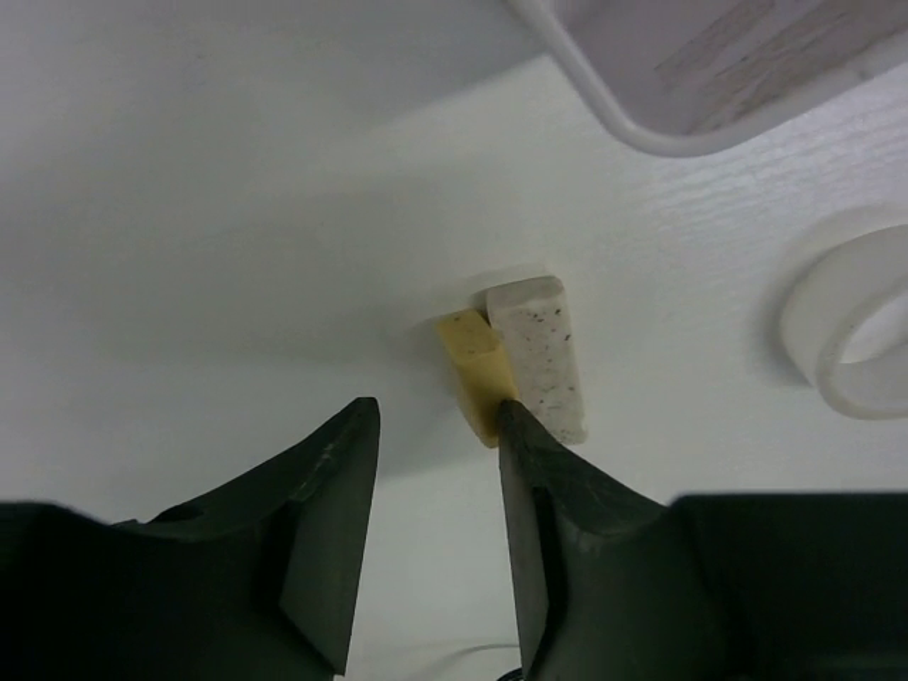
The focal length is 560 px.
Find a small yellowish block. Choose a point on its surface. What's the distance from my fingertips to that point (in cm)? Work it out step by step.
Where the fingertips would meet: pixel (436, 409), depth: about 14.9 cm
Small yellowish block: pixel (471, 341), depth: about 14.3 cm
Forward = object depth - fingertip depth = 14.3 - 14.9 = -0.6 cm
Right of the fingertips: about 0.9 cm
Down from the fingertips: about -1.8 cm
Straight-line distance = sqrt(forward^2 + right^2 + down^2) = sqrt((-0.6)^2 + 0.9^2 + (-1.8)^2) = 2.1 cm
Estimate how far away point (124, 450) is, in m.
0.188
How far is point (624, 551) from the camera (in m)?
0.045
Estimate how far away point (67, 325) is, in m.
0.158
